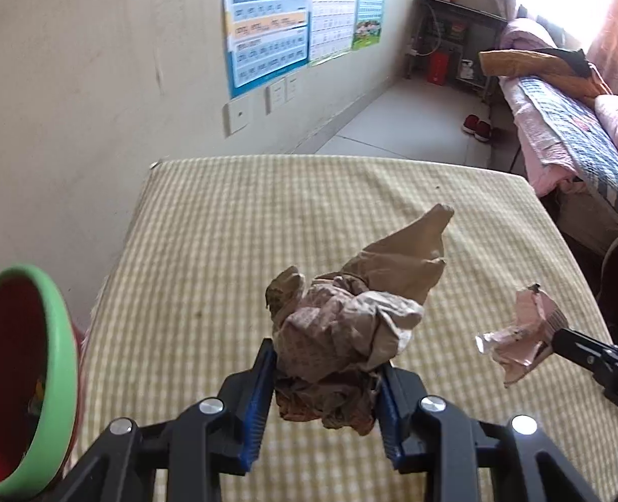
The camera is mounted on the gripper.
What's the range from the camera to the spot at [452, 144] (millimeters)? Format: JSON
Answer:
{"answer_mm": 1392}
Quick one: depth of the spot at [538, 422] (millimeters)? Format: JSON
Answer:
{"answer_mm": 174}
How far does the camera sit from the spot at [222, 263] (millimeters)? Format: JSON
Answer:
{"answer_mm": 279}
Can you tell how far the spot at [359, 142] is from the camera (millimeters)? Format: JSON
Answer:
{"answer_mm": 1325}
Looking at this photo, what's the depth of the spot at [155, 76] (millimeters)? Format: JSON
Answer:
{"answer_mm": 463}
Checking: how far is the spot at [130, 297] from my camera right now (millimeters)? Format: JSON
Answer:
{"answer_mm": 251}
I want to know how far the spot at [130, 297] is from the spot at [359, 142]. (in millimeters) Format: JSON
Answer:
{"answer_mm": 1258}
